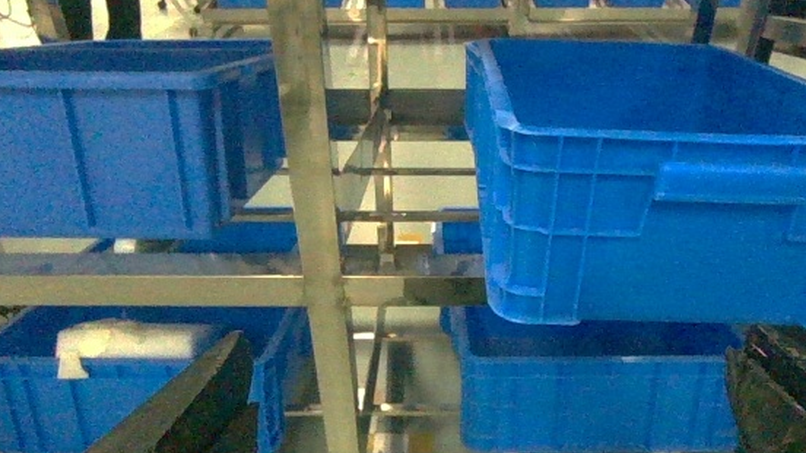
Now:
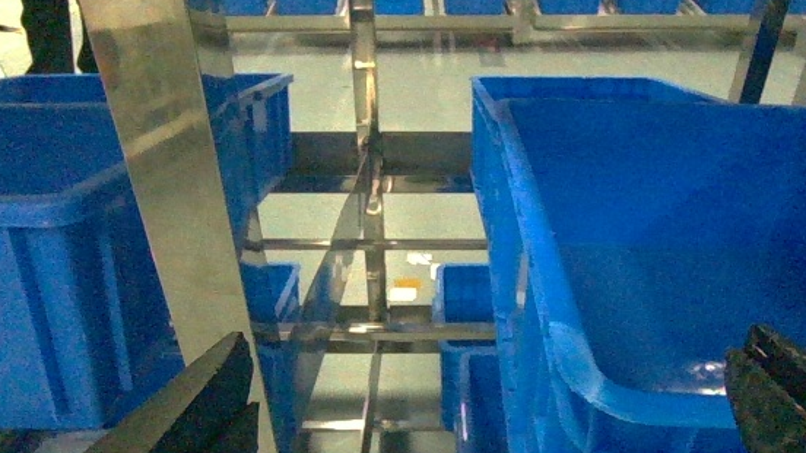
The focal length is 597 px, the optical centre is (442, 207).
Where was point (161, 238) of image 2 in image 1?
[281, 71]
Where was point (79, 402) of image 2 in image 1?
[200, 219]
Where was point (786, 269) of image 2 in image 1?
hidden
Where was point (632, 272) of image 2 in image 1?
hidden
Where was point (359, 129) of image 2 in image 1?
[372, 89]
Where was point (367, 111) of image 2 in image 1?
[378, 74]
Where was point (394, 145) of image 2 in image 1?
[401, 100]
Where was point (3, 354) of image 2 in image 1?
[154, 182]
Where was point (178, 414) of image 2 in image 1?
on the gripper
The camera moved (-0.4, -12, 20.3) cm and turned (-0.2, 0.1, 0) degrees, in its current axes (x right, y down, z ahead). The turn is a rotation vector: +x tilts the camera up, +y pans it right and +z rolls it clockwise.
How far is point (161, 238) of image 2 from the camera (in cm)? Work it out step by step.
Same point in image 1: (281, 71)
Lens distortion: small
Corrected for the turn = (281, 71) rotated by (0.2, -0.1, 0) degrees = (280, 69)
Disparity in y = 69 - 238 = -169 px
Pixels from centre = 69 - 207 = -138 px
Depth = (focal length · move down - pixels from centre · move ahead) / disparity = (597 · (-12) - (-138) · 20.3) / (-169) = (-7164 - (-2801.4)) / (-169) = -4362.6 / (-169) = 25.8 cm
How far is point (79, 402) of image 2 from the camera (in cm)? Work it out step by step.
Same point in image 1: (200, 219)
Lens distortion: small
Corrected for the turn = (200, 219) rotated by (0.2, -0.1, 0) degrees = (199, 217)
Disparity in y = 217 - 402 = -185 px
Pixels from centre = 217 - 207 = 10 px
Depth = (focal length · move down - pixels from centre · move ahead) / disparity = (597 · (-12) - 10 · 20.3) / (-185) = (-7164 - 203) / (-185) = -7367 / (-185) = 39.8 cm
